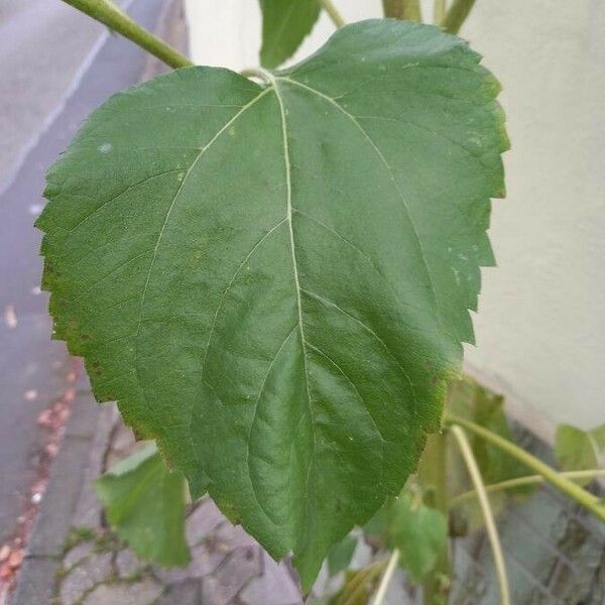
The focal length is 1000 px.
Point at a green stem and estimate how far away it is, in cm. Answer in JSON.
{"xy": [439, 502], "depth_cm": 70.2}
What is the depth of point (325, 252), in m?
0.453
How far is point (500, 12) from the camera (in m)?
0.750
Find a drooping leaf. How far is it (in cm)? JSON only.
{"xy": [283, 270], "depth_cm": 45.4}
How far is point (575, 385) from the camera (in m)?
0.778
